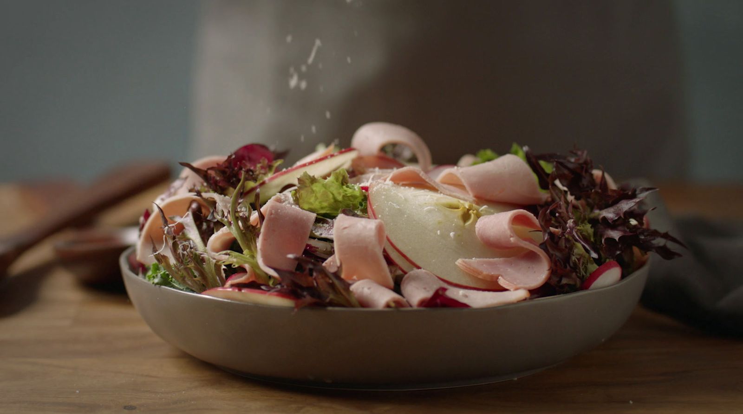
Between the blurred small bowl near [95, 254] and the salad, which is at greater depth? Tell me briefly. The blurred small bowl, by depth.
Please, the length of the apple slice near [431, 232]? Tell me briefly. Best guess, 7.0 centimeters.
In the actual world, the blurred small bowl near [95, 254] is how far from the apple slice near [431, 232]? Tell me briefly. 27.6 centimeters
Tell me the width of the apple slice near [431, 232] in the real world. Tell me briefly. It measures about 3.7 centimeters.
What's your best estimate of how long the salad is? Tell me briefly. Looks like 23.8 centimeters.
